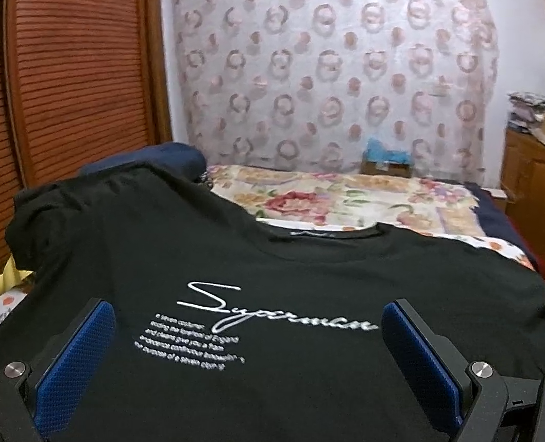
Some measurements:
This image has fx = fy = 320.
* **measured depth of the T-shirt located at (251,427):** 8.0 inches.
